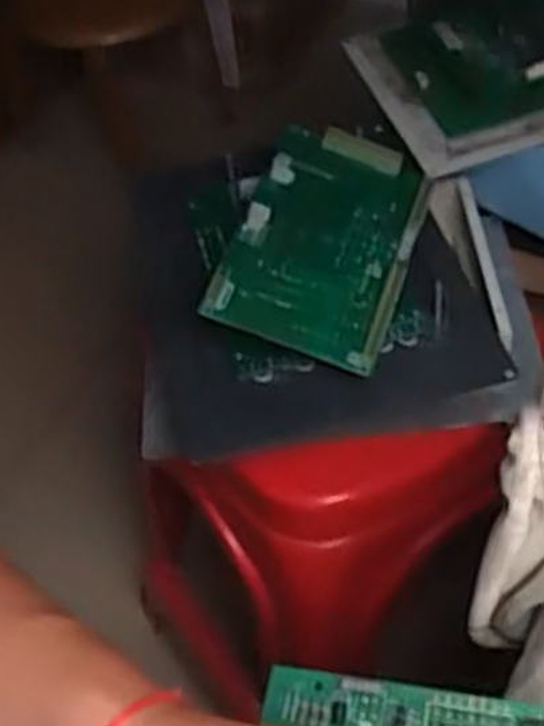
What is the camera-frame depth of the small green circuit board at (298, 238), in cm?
73.7
